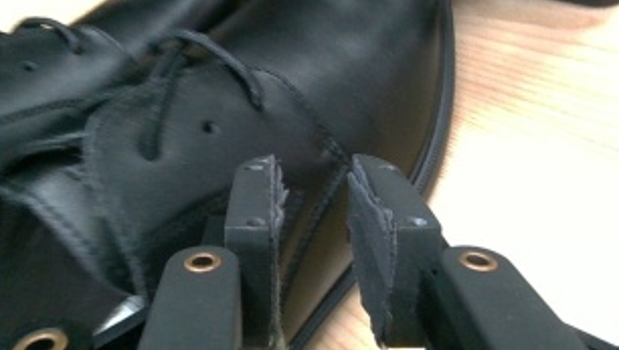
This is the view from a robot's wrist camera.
Q: Depth estimate for point [545, 51], please. (Unit: metres)
A: Around 0.194 m.
Q: Report the depth value at point [427, 51]. (Unit: metres)
A: I'd estimate 0.176 m.
Q: Need to know the nearer one: point [533, 69] or point [253, 211].
A: Should be point [253, 211].
Q: Estimate the camera's range to point [118, 264]. (Unit: metres)
A: The depth is 0.090 m.
Q: What's the as-the-crow-flies distance from point [427, 51] to point [423, 294]? (Unit: metres)
A: That's roughly 0.124 m.
